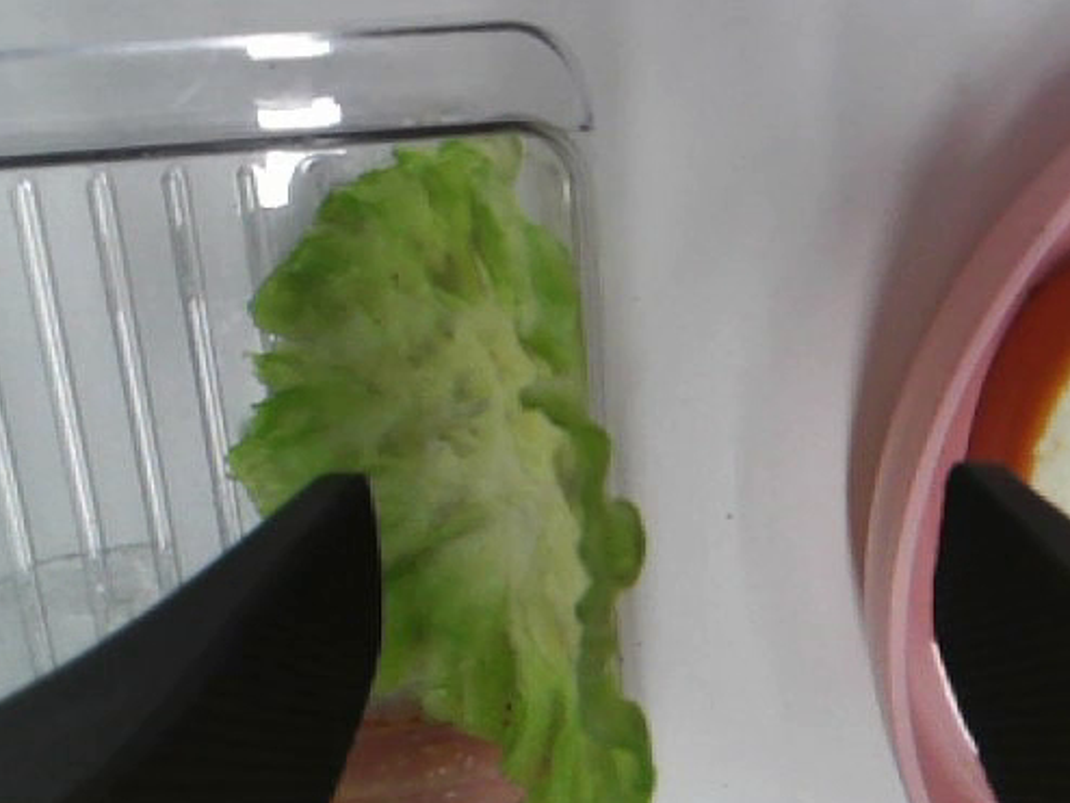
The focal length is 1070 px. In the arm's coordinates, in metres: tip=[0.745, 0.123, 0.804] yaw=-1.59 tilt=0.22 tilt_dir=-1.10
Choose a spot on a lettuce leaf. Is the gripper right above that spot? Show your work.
Lettuce leaf: at (425, 366)
Spot straight below the gripper: (653, 544)
Offset right in the image ≈ -0.025 m
Offset up in the image ≈ 0.002 m
Image right, in the arm's axes = (cos(yaw), sin(yaw)) = (cos(-1.59), sin(-1.59)) = (-0.019, -1.000)
Image up, in the arm's axes = (-sin(yaw), cos(yaw)) = (1.000, -0.019)
Move = offset right × image right + offset up × image up = -0.025 × (-0.019, -1.000) + 0.002 × (1.000, -0.019) = (0.002, 0.025) m
Goal = tip + move = (0.745, 0.123) + (0.002, 0.025) = (0.747, 0.148) m
Length of the move = √(0.002² + 0.025²) = 0.025 m
Lined up (within 0.02 m)? 0.025 ≥ 0.02, so no
